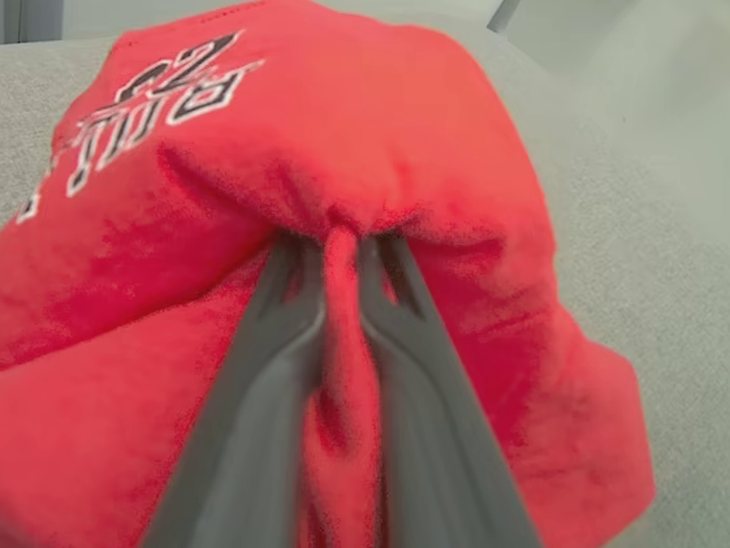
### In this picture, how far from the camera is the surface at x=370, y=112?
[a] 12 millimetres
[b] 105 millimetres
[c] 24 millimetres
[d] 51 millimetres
[b]

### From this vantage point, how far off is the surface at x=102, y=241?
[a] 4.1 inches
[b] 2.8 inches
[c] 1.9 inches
[a]

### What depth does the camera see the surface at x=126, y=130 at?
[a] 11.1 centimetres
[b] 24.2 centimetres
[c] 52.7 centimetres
[a]

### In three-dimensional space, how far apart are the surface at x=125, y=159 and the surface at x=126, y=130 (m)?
0.009 metres

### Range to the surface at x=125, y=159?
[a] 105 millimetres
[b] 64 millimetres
[a]

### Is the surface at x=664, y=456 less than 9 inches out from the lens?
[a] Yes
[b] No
[b]

